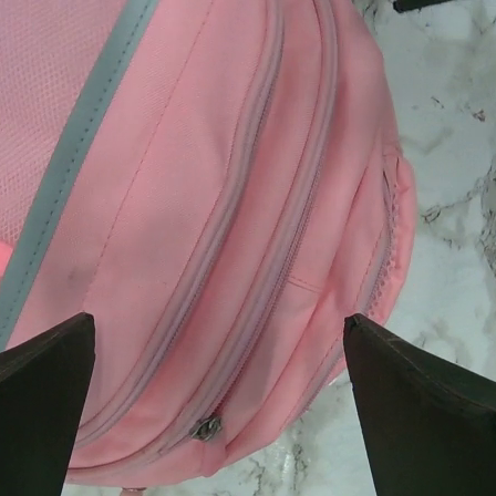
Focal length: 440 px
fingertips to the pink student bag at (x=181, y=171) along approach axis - 4.7 cm
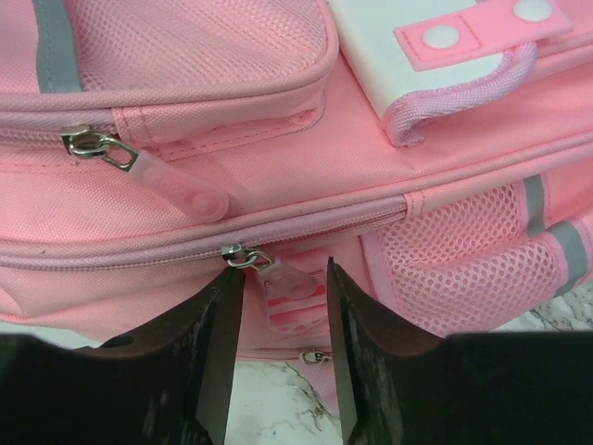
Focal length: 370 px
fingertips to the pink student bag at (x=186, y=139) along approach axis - 1.4 cm
